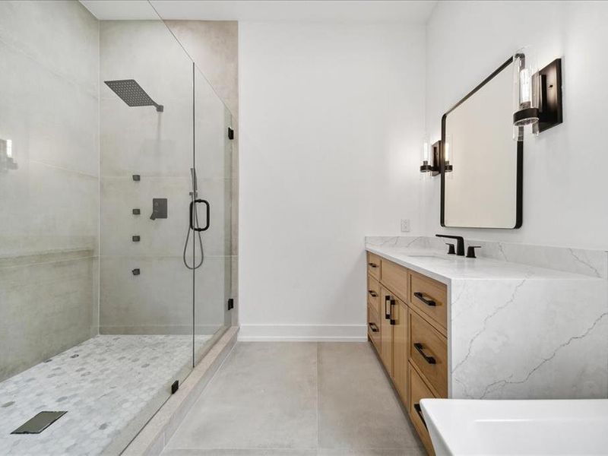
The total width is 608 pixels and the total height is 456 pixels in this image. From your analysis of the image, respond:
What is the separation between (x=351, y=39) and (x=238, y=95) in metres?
1.16

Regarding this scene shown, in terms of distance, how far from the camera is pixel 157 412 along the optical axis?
1.42m

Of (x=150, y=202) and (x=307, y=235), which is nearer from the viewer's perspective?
(x=150, y=202)

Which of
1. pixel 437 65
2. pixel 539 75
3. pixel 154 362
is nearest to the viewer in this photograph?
pixel 539 75

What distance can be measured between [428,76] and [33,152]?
281cm

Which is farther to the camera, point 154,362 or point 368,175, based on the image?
point 368,175

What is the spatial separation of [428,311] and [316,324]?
1.57m

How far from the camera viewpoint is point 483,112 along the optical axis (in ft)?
5.51

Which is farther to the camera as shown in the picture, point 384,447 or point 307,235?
point 307,235

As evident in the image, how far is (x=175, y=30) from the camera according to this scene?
2.64m

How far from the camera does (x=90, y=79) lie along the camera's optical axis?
4.69 ft

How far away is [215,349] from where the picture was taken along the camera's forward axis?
2147 millimetres

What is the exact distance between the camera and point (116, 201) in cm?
150

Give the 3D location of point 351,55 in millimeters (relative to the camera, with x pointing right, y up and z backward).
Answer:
(440, 1584, -2601)

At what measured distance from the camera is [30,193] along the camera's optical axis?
1.12 m

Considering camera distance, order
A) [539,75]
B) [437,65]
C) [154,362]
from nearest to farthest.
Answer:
[539,75] → [154,362] → [437,65]

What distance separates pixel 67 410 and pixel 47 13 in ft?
5.38

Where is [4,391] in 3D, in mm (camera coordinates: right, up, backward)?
(-1163, -633, -1133)

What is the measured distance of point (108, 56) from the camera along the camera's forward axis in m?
1.48

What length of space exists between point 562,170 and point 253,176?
7.01ft

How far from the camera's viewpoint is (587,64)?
105 cm

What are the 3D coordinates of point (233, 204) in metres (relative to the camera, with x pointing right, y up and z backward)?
(-0.64, 0.22, -2.62)

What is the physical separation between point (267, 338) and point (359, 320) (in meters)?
0.85
